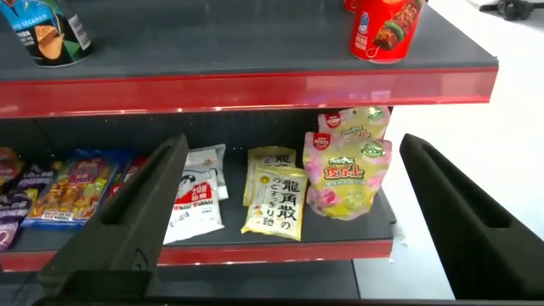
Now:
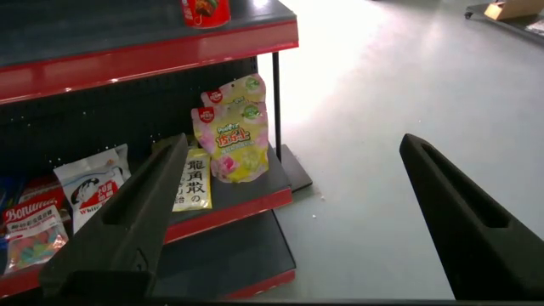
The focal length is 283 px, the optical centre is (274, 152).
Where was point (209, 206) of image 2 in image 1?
[298, 237]
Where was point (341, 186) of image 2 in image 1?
[430, 235]
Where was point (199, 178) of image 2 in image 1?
[292, 202]
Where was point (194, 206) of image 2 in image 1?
[282, 232]
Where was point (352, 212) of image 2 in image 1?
[438, 270]
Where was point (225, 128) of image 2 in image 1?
[338, 161]
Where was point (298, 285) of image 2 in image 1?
out of view
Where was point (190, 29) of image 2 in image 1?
[357, 60]
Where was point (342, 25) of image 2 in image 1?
hidden
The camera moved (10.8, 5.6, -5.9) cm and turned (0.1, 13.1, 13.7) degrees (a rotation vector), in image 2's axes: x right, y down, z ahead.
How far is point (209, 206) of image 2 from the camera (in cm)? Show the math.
Match in image 1: (298, 237)
Lens distortion: small
With the camera's turn undone = (298, 237) rotated by (-0.1, -13.1, -13.7) degrees = (253, 237)
Shift in x = 253 - 209 = 44 px
Pixels from centre = 253 - 274 = -21 px
Depth = (focal length * move right - pixels from centre * move ahead) / shift = (283 * 10.8 - (-21) * (-5.9)) / 44 = (3056.4 - 123.9) / 44 = 2932.5 / 44 = 66.6 cm
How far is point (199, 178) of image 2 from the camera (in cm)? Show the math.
Match in image 1: (292, 202)
Lens distortion: small
With the camera's turn undone = (292, 202) rotated by (-0.1, -13.1, -13.7) degrees = (239, 205)
Shift in x = 239 - 199 = 40 px
Pixels from centre = 239 - 274 = -35 px
Depth = (focal length * move right - pixels from centre * move ahead) / shift = (283 * 10.8 - (-35) * (-5.9)) / 40 = (3056.4 - 206.5) / 40 = 2849.9 / 40 = 71.2 cm
